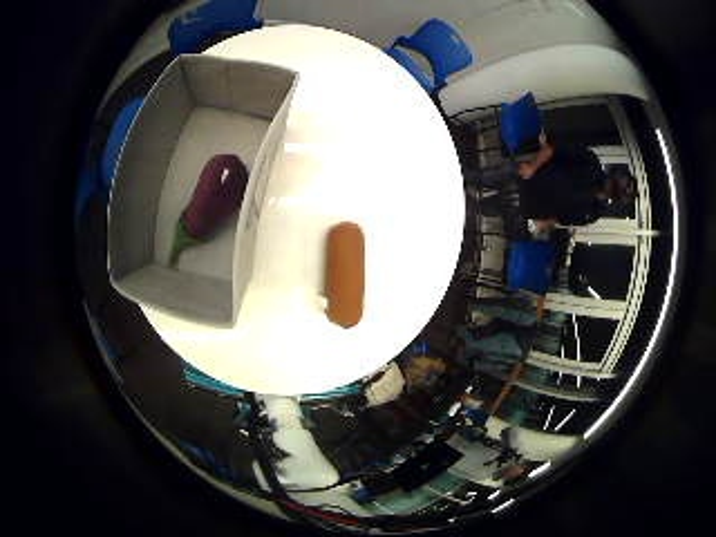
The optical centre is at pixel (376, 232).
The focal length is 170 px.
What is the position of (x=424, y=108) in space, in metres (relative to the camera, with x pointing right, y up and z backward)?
(0.159, 0.422, -0.510)

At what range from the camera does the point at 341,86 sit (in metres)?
0.35

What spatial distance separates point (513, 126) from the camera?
40.96 inches

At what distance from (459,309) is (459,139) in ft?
7.61

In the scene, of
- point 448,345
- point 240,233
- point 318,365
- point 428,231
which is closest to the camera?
point 240,233

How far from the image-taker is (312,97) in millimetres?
312

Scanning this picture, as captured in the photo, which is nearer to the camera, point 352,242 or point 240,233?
point 240,233

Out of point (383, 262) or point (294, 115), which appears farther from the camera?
point (383, 262)

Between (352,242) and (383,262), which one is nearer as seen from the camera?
(352,242)

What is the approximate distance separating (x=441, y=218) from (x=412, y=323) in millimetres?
367

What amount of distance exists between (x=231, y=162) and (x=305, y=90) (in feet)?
0.86

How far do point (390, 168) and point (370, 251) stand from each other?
8.86 inches

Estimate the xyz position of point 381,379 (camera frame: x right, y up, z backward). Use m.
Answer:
(0.016, -1.148, -0.973)

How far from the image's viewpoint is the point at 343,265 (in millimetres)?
295

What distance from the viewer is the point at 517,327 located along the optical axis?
3.232ft

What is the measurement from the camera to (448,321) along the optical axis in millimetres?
1914

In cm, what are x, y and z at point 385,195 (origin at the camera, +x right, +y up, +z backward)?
(1.7, 8.0, -43.1)

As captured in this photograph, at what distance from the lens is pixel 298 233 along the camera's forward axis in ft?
1.04

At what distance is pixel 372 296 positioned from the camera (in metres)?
0.41

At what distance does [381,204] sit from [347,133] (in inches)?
7.71

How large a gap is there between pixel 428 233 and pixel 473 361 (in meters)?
1.54

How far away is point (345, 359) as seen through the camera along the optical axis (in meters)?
0.37

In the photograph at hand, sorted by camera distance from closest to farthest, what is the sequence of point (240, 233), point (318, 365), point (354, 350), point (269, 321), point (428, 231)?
point (240, 233)
point (269, 321)
point (318, 365)
point (354, 350)
point (428, 231)
